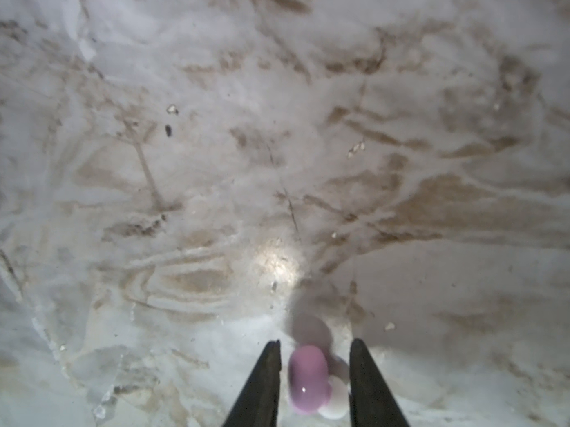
Estimate how far from the lens the surface at (256,329) is. (in m) No need to be exact. Just the number. 0.11
Depth to the surface at (53,291), please. (in m) No need to be exact. Just the number. 0.14
What is the Euclidean distance between the surface at (53,291) and the surface at (256,329) (m)? No need to be exact. Just the number. 0.10
farther from camera: the surface at (567,172) or the surface at (61,207)? surface at (61,207)
